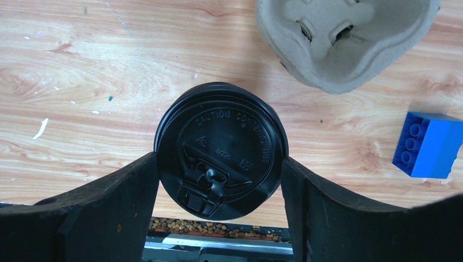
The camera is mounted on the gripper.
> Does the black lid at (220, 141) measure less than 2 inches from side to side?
No.
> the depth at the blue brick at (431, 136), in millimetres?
231 millimetres.
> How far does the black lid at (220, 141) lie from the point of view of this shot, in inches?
5.5 inches.
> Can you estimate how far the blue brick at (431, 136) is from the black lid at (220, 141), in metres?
0.226 metres.
